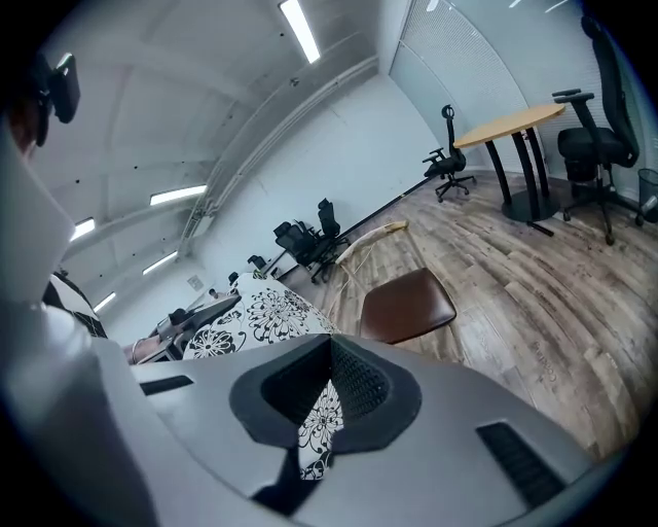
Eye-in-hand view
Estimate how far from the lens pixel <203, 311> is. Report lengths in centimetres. Around 20.6 centimetres.
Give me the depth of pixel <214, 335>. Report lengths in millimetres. About 184 millimetres from the camera.
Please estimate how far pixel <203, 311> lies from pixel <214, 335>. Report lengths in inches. Best guess: 2.0 inches.
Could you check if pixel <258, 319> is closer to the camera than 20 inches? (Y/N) Y.
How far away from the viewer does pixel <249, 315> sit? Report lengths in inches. 9.2 inches from the camera.
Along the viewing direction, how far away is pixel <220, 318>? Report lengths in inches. Maybe 8.2 inches.
